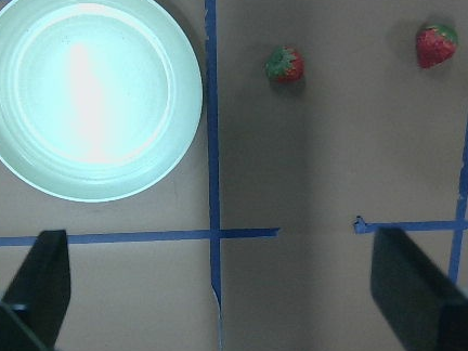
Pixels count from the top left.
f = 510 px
Q: What lateral offset separates the plate near [86, 74] from the gripper's fingertips?
A: 10.4cm left
Q: By how much should the gripper move forward to bring its tips level with the plate near [86, 74]?
A: 29.7cm
Q: How far forward, along the gripper's axis, is the small strawberry near [438, 40] from the tips of the jaws?
A: 28.1cm
Q: what sideways move puts the gripper in line with the small strawberry near [438, 40]?
A: 19.4cm right
